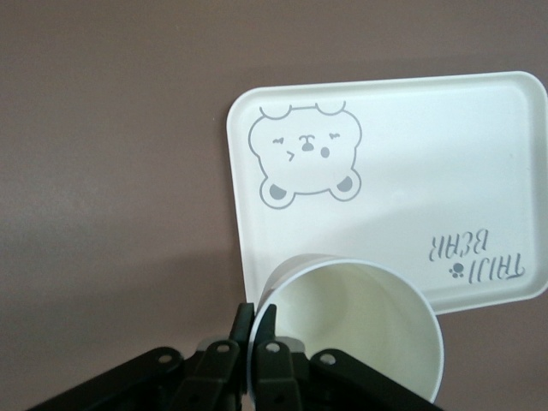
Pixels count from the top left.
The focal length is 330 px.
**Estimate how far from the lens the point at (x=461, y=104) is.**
31.6 cm

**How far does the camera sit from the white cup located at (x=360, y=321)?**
19.8 cm

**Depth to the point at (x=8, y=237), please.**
26.9 cm

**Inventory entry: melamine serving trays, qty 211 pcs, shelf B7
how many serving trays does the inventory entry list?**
The entry lists 211 pcs of serving trays.

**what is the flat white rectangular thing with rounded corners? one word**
Tray

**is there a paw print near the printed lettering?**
Yes, there's a small paw print next to the lettering.

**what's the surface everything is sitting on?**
It's a plain, smooth brownish-grey surface.

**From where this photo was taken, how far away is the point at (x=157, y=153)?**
28.2 cm

